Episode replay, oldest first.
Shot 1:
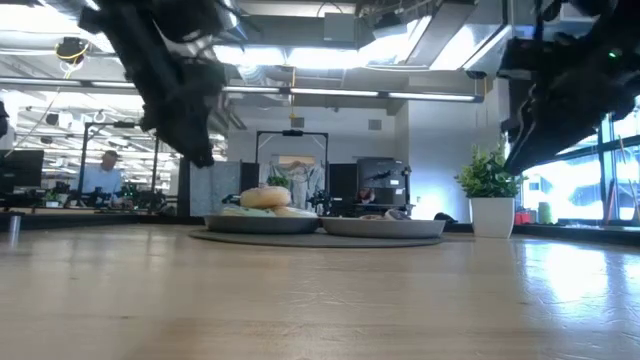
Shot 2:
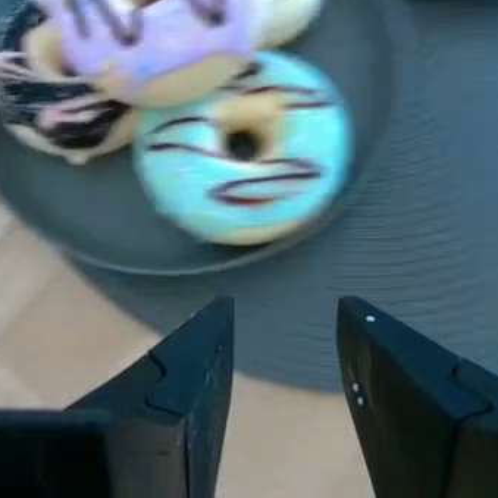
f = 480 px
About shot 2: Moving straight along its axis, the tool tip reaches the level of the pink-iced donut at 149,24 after 0.069 meters.
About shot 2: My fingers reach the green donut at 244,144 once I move 0.005 meters left, 0.027 meters up and 0.089 meters forward.
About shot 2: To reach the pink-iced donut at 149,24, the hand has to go left.
